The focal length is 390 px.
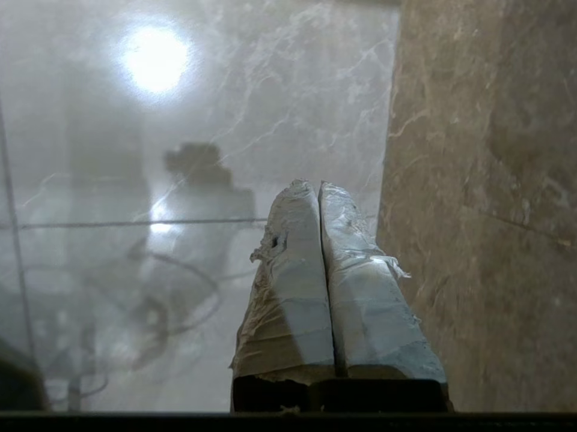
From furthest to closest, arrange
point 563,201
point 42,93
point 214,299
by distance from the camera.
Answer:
1. point 214,299
2. point 42,93
3. point 563,201

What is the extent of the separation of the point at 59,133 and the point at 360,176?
45.1cm

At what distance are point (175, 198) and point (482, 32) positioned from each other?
0.45 meters

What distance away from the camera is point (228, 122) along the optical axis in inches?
22.45

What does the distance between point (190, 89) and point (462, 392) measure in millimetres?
546

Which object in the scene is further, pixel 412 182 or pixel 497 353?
pixel 412 182

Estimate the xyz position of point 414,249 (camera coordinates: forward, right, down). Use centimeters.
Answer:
(60.0, 19.2, 5.2)

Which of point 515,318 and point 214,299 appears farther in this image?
point 214,299

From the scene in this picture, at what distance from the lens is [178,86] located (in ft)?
1.76

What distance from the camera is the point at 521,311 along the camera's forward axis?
0.41 m

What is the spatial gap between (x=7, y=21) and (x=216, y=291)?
17.89 inches

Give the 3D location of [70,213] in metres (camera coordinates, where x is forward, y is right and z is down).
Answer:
(0.539, -0.305, -0.003)

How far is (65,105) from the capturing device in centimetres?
50.3

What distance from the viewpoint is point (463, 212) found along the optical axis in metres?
0.49

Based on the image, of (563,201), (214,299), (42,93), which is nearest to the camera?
(563,201)

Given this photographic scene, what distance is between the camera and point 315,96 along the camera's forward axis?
59.8 centimetres

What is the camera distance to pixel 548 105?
0.38 metres

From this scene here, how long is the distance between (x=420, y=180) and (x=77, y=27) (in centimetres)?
50.3

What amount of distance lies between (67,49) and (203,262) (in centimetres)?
34.5

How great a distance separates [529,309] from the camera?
40.5cm

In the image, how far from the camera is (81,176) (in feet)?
1.74

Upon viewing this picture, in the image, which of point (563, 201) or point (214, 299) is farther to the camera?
point (214, 299)

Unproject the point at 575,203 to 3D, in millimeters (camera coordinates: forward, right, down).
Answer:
(355, 260, -11)
